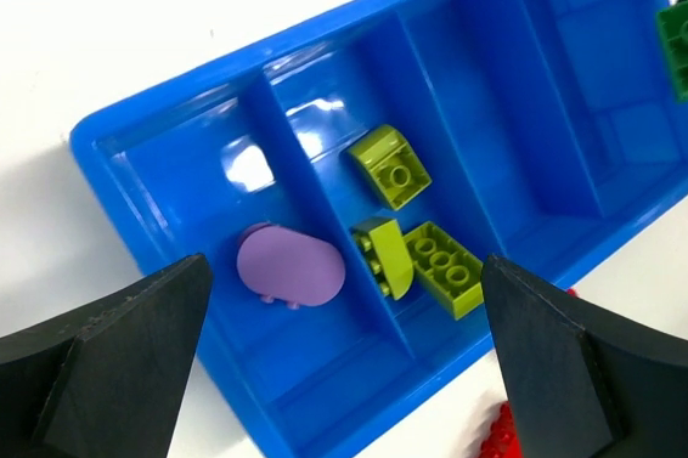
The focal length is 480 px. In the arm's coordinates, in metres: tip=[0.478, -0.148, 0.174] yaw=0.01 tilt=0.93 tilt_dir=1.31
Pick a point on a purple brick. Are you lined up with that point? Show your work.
Purple brick: at (291, 266)
Spot straight below the gripper: (276, 243)
Gap right in the picture ≈ 0.009 m
Gap up in the picture ≈ -0.013 m
Picture right, in the arm's axes = (cos(yaw), sin(yaw)) = (cos(0.01), sin(0.01)) = (1.000, 0.010)
Picture up, in the arm's axes = (-sin(yaw), cos(yaw)) = (-0.010, 1.000)
Move = gap right × picture right + gap up × picture up = 0.009 × (1.000, 0.010) + (-0.013) × (-0.010, 1.000) = (0.009, -0.013) m
Goal = tip + move = (0.478, -0.148) + (0.009, -0.013) = (0.487, -0.161) m
Distance to move = √(0.009² + (-0.013)²) = 0.016 m
Lined up (within 0.02 m)? 0.016 < 0.02, so yes
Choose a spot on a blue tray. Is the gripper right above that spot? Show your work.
Blue tray: at (154, 146)
Spot straight below the gripper: (276, 243)
Gap right in the picture ≈ -0.063 m
Gap up in the picture ≈ 0.055 m
Picture right, in the arm's axes = (cos(yaw), sin(yaw)) = (cos(0.01), sin(0.01)) = (1.000, 0.010)
Picture up, in the arm's axes = (-sin(yaw), cos(yaw)) = (-0.010, 1.000)
Move = gap right × picture right + gap up × picture up = -0.063 × (1.000, 0.010) + 0.055 × (-0.010, 1.000) = (-0.064, 0.054) m
Goal = tip + move = (0.478, -0.148) + (-0.064, 0.054) = (0.414, -0.094) m
Distance to move = √((-0.064)² + 0.054²) = 0.084 m
Lined up (within 0.02 m)? 0.084 ≥ 0.02, so no
